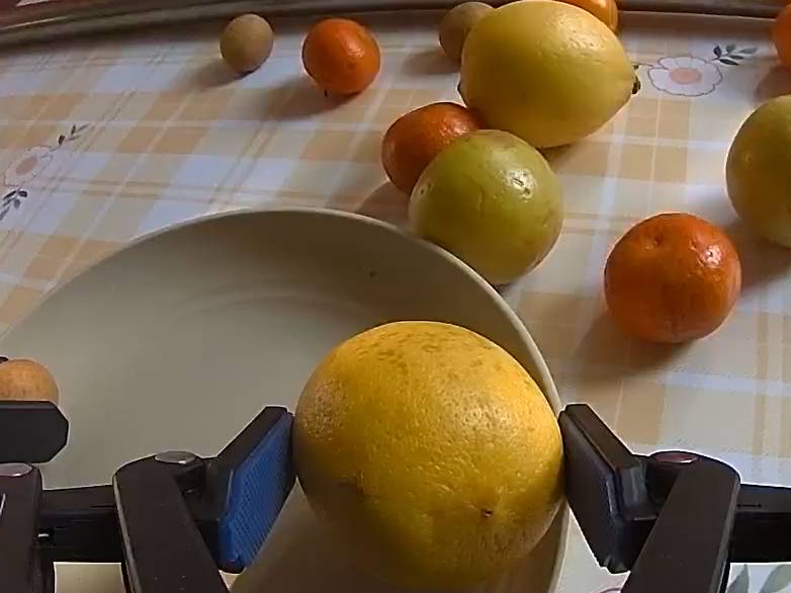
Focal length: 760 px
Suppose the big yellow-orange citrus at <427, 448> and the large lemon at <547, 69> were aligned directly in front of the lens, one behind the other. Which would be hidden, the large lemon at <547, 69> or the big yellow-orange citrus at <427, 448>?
The large lemon
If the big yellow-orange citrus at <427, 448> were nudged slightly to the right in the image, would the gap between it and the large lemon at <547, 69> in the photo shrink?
Yes
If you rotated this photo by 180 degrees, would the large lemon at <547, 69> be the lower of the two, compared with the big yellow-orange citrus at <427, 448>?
Yes
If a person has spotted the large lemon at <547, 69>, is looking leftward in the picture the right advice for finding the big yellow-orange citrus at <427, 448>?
Yes
